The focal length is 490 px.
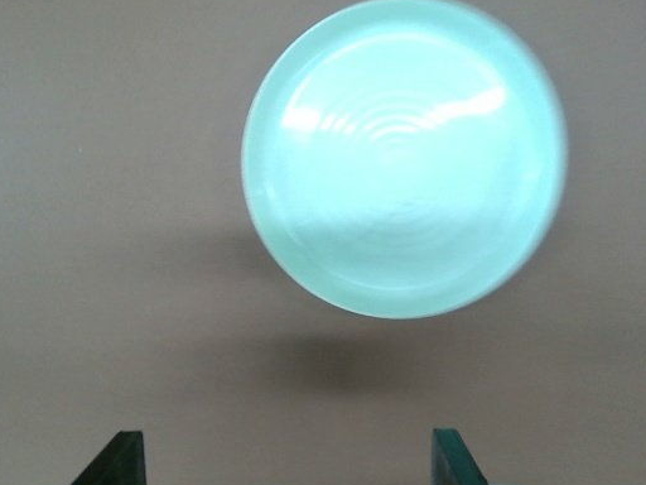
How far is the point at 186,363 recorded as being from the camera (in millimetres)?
337

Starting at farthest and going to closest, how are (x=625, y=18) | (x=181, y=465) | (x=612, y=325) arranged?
(x=181, y=465) > (x=612, y=325) > (x=625, y=18)

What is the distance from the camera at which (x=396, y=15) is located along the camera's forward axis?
0.289 meters

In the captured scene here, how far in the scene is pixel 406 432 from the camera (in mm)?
332

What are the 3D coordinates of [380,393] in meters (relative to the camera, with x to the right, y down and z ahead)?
(0.039, 0.103, 0.330)

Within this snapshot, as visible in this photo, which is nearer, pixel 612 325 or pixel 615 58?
pixel 615 58

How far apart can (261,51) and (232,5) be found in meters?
0.032

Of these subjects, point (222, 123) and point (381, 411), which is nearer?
point (222, 123)

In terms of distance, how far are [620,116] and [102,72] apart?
0.316 metres

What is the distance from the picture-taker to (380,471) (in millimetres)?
338

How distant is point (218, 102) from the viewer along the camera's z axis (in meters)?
0.308

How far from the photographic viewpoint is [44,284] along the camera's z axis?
0.337m

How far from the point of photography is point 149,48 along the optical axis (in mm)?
306

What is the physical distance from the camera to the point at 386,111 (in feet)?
0.987

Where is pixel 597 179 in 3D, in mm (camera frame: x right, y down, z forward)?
(165, -38, 295)

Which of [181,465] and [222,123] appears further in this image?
[181,465]

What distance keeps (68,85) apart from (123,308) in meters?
0.150

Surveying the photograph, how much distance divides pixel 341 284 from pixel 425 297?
55mm

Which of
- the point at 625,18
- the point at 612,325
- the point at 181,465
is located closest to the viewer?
the point at 625,18

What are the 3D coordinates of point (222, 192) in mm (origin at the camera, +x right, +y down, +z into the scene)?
(-65, -32, 317)

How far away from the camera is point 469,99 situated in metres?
0.294

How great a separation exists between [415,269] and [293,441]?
5.84 inches

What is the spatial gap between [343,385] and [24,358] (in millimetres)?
231
